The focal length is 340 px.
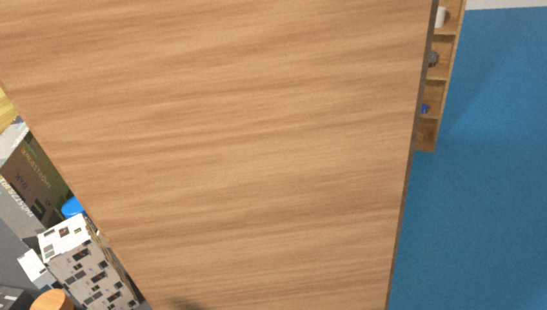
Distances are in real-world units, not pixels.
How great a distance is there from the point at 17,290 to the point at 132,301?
230 millimetres

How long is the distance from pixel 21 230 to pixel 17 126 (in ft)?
0.658

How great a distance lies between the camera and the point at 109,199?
315 mm

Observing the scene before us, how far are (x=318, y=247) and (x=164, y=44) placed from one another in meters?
0.264

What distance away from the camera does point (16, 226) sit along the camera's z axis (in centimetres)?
61.9

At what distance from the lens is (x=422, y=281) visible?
1498 millimetres

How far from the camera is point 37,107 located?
25.4 centimetres

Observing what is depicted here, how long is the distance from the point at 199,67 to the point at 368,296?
376 mm

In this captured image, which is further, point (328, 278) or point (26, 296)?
point (26, 296)

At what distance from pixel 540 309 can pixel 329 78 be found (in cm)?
163.9

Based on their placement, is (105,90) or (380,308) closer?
(105,90)

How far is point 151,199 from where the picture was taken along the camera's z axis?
1.047 ft

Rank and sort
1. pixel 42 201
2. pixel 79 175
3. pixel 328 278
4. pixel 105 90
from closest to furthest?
pixel 105 90, pixel 79 175, pixel 328 278, pixel 42 201

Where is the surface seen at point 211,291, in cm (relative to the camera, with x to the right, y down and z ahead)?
(-7.7, 16.9, 42.1)

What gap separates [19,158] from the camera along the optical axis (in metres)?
0.602

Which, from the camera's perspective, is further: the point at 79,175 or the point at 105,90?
the point at 79,175

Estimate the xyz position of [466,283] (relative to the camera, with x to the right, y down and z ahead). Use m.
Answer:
(0.833, 0.557, 1.467)

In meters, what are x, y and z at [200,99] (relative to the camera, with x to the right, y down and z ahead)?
(-0.055, -0.042, 0.259)

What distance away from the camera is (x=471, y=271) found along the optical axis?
1.507 m

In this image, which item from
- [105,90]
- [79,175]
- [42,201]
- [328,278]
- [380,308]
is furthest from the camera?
[42,201]

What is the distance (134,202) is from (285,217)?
0.483ft

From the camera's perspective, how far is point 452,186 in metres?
1.913

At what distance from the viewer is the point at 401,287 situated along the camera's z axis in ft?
4.886
